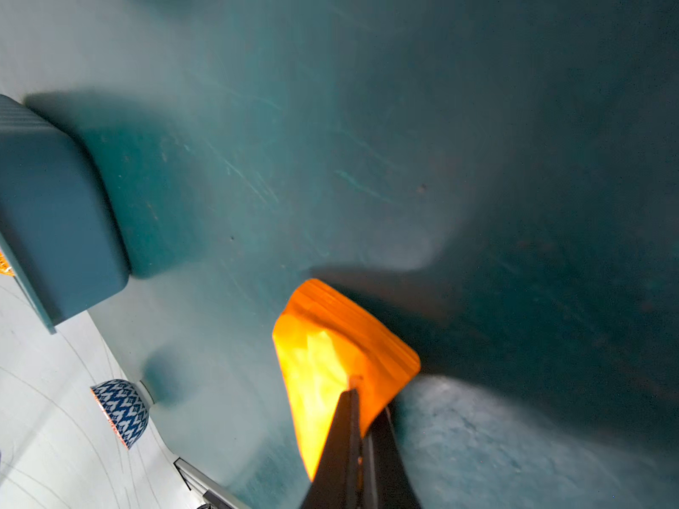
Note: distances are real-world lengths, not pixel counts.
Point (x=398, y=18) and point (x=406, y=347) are 0.086m apart.
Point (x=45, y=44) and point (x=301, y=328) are 0.277m apart.
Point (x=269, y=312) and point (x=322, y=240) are 0.061m apart.
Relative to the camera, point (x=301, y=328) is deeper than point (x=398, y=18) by 0.036m.
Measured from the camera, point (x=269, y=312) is 0.149m away.
